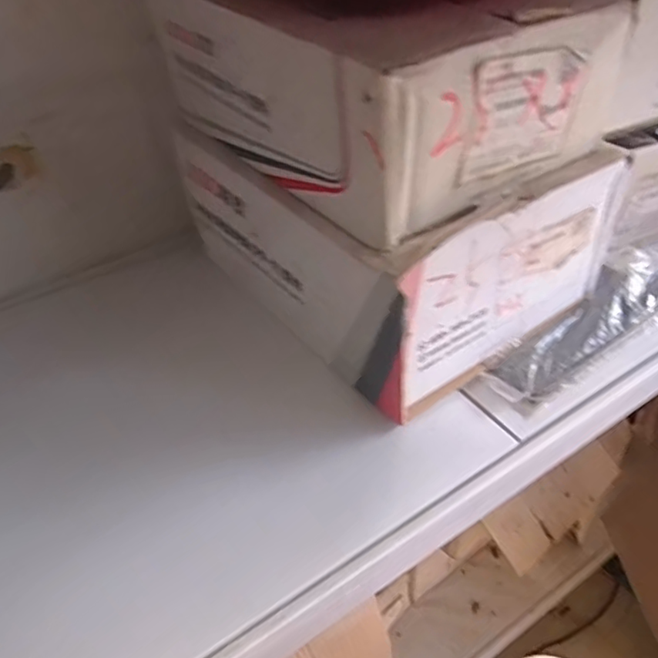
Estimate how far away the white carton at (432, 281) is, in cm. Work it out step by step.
Edges: (176, 156), (627, 178)
Actual size ≈ 35.2 cm
Size in pixels = √((627 - 176)² + (178 - 156)²) = 452 px
Focal length ≈ 590 px
Depth = focal length × actual size / size in pixels = 590 × 35.2 / 452 = 45.9 cm
